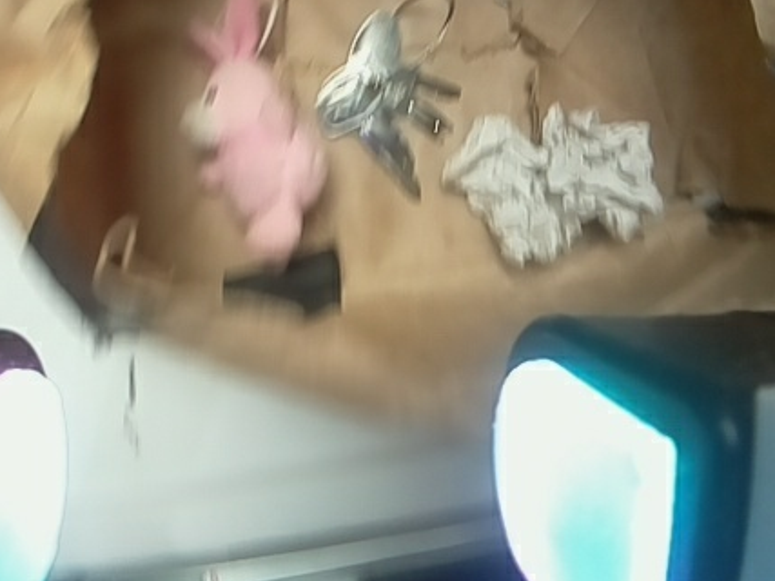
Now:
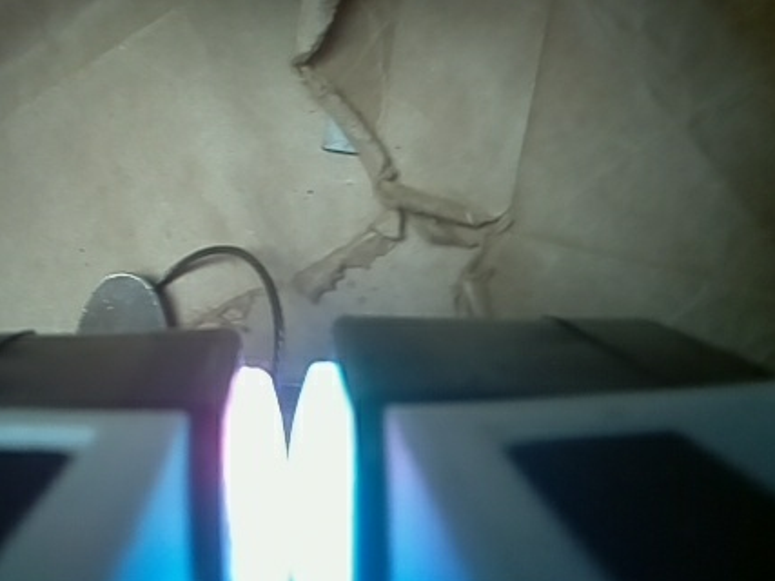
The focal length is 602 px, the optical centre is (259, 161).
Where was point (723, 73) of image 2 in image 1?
[671, 30]
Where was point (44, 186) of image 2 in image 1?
out of view
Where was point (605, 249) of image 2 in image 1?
[594, 82]
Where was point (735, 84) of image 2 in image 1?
[674, 37]
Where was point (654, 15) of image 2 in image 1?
out of view
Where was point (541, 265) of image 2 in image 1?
[566, 78]
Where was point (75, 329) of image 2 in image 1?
[354, 32]
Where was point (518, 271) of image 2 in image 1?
[555, 77]
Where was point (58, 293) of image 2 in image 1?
[351, 14]
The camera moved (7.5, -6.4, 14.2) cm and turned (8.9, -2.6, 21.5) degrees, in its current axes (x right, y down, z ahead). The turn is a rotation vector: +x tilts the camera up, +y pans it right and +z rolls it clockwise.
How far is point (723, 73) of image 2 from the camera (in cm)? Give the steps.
In image 1: (671, 30)
Lens distortion: too large to triangulate
Estimated depth ~ 10.4 cm
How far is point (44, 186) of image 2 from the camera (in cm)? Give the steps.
In image 1: out of view, so can't triangulate
Estimated depth ~ 13.0 cm
